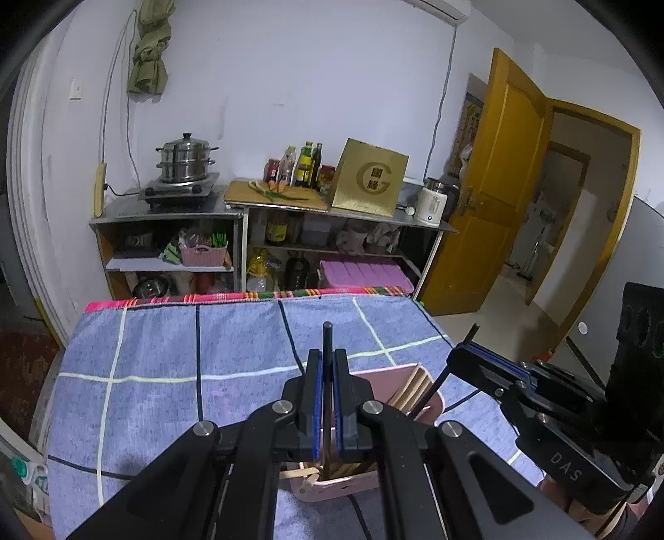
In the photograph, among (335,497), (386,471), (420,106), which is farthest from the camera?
(420,106)

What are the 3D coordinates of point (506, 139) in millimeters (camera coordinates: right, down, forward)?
(1091, -925, 1071)

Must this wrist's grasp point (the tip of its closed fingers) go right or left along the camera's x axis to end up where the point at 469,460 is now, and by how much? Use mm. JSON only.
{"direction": "right", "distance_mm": 39}

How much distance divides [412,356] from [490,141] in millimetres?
1390

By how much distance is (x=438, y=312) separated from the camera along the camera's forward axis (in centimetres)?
179.6

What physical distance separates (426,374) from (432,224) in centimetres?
115.1

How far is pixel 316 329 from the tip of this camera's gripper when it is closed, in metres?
0.34

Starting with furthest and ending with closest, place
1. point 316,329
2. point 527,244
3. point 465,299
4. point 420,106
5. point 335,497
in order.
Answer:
point 527,244
point 465,299
point 420,106
point 316,329
point 335,497

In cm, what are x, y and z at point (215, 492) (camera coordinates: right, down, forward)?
(-3.2, 5.8, 5.0)

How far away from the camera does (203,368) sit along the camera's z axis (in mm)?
348

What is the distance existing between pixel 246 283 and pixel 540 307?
10.349 feet

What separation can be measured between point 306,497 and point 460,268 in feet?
5.58

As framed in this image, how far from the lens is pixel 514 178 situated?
1.26m

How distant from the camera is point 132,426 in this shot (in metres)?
0.23

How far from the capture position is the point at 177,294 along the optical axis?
1282 mm

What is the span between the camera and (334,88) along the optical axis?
1096 millimetres

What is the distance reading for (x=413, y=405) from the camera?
263mm

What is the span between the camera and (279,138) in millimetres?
1209

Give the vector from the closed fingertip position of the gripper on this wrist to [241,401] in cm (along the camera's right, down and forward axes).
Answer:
(-12.3, 12.2, 19.1)

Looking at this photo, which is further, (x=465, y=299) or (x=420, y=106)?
(x=465, y=299)

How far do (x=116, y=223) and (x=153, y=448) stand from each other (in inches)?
45.94

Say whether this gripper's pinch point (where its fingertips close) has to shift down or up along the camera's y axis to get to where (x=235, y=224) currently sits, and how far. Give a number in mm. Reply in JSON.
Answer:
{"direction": "up", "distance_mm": 309}

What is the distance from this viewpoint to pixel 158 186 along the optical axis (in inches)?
32.92

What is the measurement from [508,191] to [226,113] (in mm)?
1807

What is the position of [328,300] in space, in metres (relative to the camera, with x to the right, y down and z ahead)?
(-0.002, 0.020, 0.537)

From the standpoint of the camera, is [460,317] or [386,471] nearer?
[386,471]

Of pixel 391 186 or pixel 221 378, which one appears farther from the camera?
pixel 391 186
